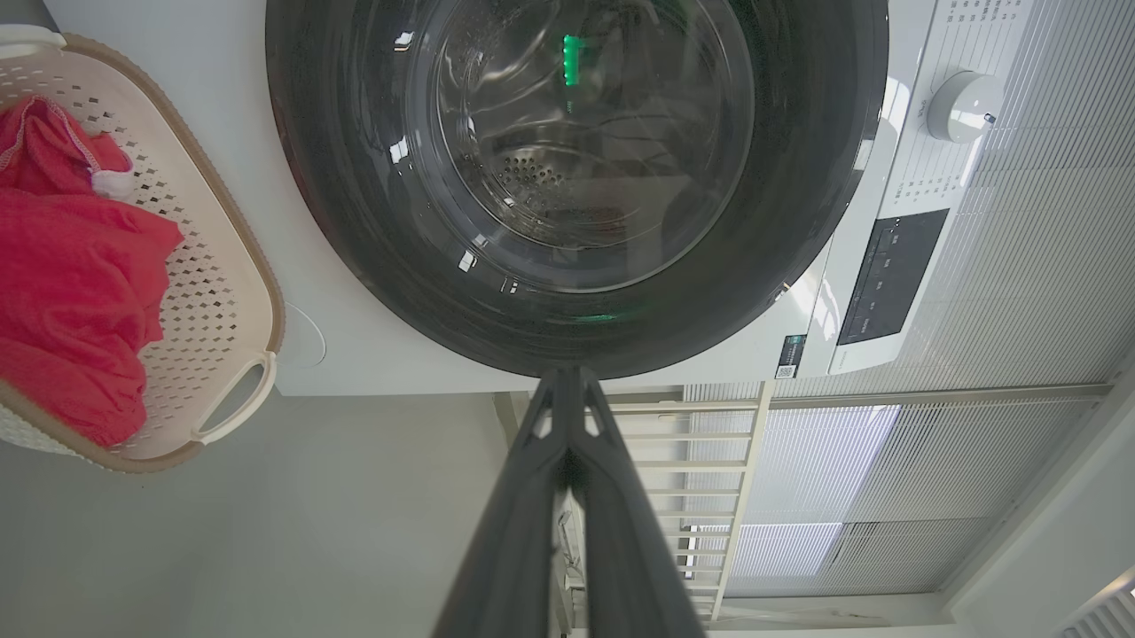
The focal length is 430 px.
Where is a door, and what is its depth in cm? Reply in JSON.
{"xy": [356, 221], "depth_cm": 38.1}
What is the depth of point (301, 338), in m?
0.510
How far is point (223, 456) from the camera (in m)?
0.502
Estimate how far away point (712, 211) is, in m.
0.397
